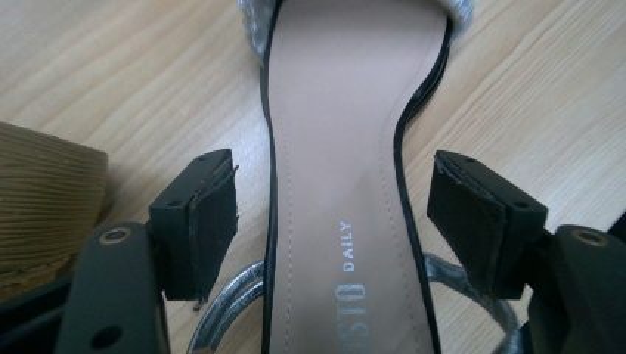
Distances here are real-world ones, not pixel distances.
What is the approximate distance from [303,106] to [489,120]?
0.300 feet

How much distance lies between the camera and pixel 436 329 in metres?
0.092

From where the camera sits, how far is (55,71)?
153 millimetres

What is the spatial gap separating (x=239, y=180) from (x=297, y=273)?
0.203 feet

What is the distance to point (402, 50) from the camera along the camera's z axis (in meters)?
0.142

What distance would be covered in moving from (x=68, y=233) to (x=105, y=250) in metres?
0.058

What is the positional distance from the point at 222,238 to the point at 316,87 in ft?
0.247

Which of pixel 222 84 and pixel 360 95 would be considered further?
pixel 222 84

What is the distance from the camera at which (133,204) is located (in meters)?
0.144

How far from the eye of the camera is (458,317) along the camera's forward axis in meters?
0.138

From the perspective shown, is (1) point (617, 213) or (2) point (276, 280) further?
(1) point (617, 213)

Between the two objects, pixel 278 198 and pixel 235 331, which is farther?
pixel 235 331

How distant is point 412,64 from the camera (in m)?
0.140

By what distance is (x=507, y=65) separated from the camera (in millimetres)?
157

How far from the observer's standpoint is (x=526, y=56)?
15.8 cm

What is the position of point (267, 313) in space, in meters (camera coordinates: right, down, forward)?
(-0.013, 0.041, 0.096)

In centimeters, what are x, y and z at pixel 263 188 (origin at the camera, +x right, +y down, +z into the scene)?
(-2.2, 0.5, 14.6)

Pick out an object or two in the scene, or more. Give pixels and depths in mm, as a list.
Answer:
- beige insole (335, 183): 112 mm
